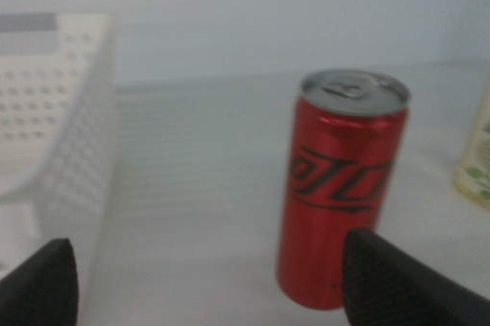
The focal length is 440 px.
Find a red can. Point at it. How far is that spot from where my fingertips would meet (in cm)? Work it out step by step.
Where the fingertips would meet: at (214, 265), depth ≈ 11.9 cm
Red can: at (341, 187), depth ≈ 22.7 cm
Ahead = object depth - fingertip depth = 22.7 - 11.9 = 10.8 cm
Right of the fingertips ≈ 7.0 cm
Down from the fingertips ≈ -1.2 cm
Total distance = √(ahead² + right² + down²) = √(10.8² + 7.0² + (-1.2)²) = 12.9 cm
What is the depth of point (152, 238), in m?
0.358
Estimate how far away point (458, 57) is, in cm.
66.2
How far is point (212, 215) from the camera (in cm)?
37.9
